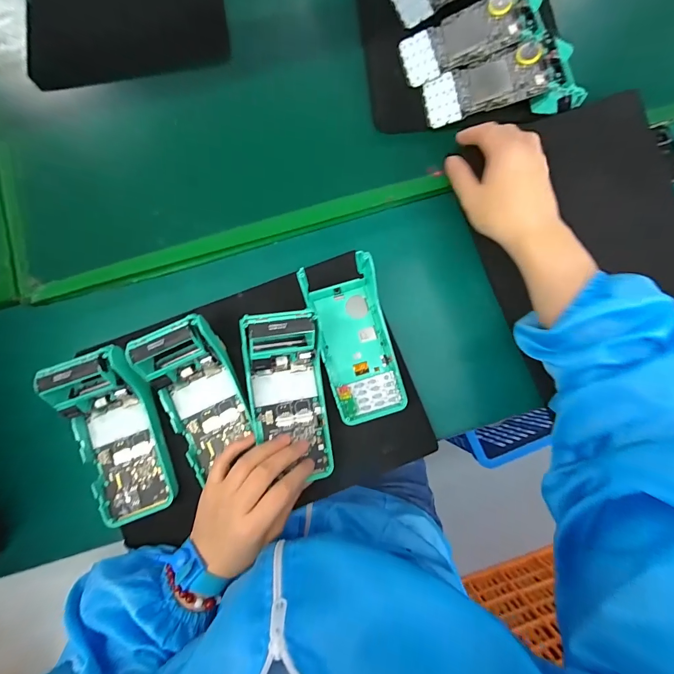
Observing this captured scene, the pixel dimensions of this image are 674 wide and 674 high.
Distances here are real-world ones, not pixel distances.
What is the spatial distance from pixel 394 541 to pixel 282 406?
220 millimetres

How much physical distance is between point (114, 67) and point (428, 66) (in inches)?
17.35

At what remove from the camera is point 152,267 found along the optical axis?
41.1 cm

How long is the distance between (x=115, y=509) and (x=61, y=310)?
0.793 ft

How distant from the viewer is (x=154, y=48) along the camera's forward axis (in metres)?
0.516

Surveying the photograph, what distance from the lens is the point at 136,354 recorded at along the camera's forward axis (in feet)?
1.079

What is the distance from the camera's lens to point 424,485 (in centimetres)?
54.0

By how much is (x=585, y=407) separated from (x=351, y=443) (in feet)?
0.705

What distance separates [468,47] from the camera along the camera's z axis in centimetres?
40.7

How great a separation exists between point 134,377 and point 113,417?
7.2 centimetres

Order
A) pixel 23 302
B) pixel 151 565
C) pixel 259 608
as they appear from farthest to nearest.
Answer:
pixel 23 302
pixel 151 565
pixel 259 608

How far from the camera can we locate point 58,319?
1.377ft

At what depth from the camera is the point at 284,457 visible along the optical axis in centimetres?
33.5

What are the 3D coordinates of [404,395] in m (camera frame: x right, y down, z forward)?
(0.072, 0.063, 0.374)

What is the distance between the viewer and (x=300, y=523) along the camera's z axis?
39.1 cm

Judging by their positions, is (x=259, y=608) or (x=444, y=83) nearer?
(x=259, y=608)

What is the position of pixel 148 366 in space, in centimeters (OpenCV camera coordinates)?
(-19.8, 3.1, 36.6)

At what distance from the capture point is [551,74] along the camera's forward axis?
0.380 m

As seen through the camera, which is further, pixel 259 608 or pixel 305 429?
pixel 305 429

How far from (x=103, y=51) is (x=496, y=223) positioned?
579 millimetres

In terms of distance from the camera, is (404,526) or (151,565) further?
(404,526)

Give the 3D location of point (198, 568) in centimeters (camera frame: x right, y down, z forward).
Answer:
(-13.0, 21.7, 32.6)

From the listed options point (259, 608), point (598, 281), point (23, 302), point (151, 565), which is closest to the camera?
point (259, 608)
